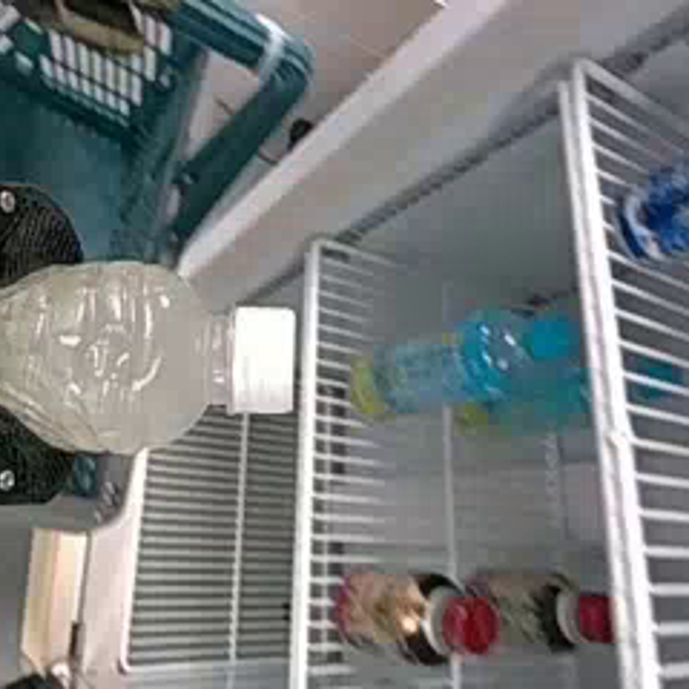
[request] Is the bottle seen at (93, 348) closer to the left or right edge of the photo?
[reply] Left.
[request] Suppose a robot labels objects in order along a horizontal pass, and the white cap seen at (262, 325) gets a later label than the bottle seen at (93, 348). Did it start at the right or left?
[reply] Left.
